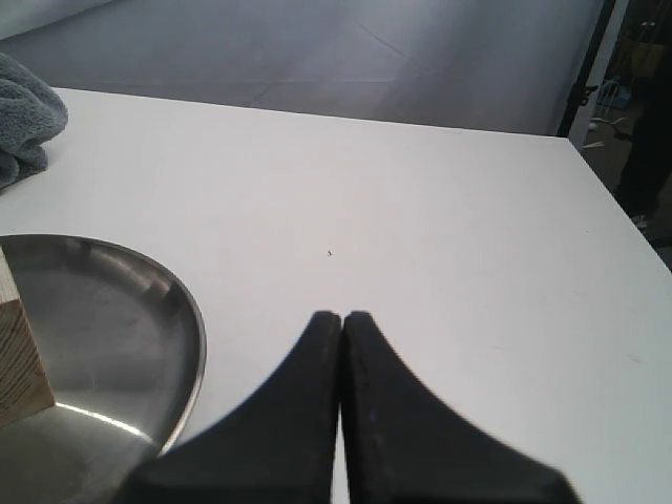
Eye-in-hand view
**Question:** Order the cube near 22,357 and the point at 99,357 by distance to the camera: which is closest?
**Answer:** the cube near 22,357

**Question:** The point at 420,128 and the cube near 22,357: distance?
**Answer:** roughly 525 millimeters

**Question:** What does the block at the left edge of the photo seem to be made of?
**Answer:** Light-coloured wood

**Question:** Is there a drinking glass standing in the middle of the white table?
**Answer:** No, there is no drinking glass on the table.

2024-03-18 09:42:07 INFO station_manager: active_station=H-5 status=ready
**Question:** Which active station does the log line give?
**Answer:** H-5

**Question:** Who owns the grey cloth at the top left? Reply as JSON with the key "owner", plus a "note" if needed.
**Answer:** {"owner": null, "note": "The photo can't show who owns the cloth."}

